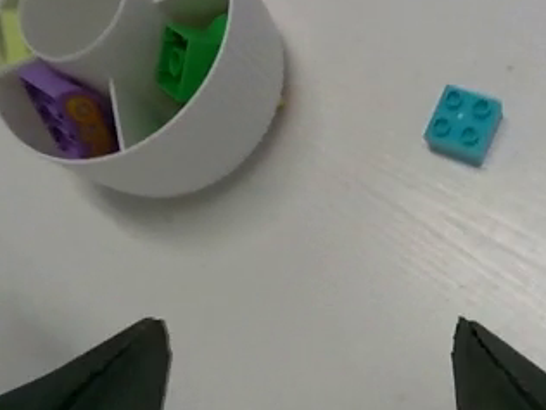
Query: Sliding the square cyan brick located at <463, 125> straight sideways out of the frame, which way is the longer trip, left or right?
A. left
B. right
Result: A
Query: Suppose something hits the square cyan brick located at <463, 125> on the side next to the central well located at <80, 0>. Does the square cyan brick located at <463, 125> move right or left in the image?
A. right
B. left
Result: A
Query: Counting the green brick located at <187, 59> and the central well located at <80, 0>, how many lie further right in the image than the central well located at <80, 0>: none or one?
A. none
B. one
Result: B
